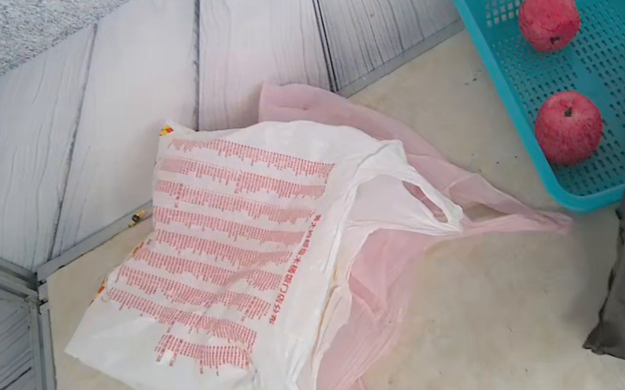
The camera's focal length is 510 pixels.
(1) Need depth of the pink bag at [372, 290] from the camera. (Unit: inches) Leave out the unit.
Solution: 21.1
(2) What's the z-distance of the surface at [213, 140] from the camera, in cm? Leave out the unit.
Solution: 51.5
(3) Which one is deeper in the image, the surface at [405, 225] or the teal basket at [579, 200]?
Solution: surface at [405, 225]
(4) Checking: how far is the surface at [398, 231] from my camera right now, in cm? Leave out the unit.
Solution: 55.6
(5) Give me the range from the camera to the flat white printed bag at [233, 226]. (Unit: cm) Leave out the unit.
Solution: 48.8
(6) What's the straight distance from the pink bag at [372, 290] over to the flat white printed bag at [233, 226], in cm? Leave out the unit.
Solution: 15.9
